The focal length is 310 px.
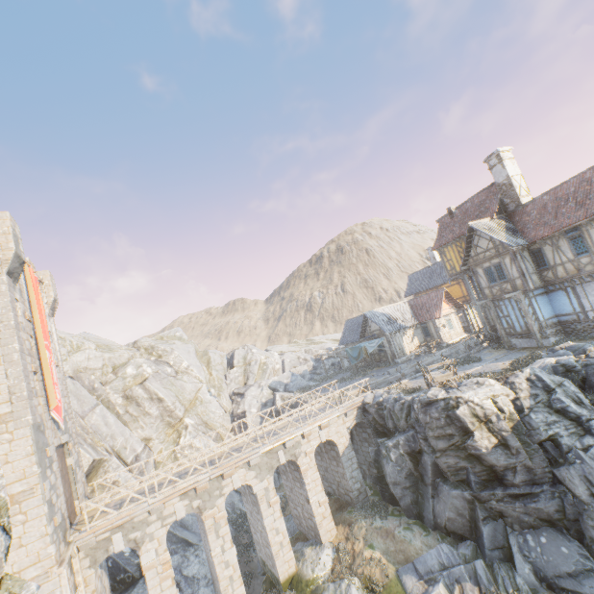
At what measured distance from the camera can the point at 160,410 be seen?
1200 inches

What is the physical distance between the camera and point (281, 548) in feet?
56.7

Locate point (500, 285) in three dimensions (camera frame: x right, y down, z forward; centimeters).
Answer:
(1522, -78, 2302)

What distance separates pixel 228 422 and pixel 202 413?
10.6ft

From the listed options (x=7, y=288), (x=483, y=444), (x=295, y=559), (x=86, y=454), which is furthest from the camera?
(x=86, y=454)

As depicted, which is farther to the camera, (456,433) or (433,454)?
(433,454)

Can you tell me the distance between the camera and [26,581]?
6.13 meters

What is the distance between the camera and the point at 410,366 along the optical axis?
28.6 meters

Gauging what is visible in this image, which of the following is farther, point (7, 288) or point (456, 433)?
point (456, 433)

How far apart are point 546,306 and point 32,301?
3162cm

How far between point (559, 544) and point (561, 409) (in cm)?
546

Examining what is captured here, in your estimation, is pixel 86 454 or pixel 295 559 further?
pixel 86 454

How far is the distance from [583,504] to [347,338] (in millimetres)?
29275

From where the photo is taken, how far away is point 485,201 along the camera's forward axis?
2559cm

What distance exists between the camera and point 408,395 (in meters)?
19.7

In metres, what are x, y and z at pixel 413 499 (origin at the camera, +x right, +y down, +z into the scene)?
(6.83, 11.85, 17.87)

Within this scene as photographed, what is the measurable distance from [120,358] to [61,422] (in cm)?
1859

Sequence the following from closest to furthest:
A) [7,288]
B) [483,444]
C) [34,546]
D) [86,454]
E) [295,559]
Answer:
[34,546] → [7,288] → [483,444] → [295,559] → [86,454]

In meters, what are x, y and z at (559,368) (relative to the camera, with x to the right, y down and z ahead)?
(13.56, 3.72, 15.82)

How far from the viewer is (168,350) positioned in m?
37.7

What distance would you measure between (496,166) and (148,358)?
3783cm

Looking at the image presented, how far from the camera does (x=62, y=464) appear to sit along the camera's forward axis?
16.0 meters

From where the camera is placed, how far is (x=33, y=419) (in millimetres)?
12410
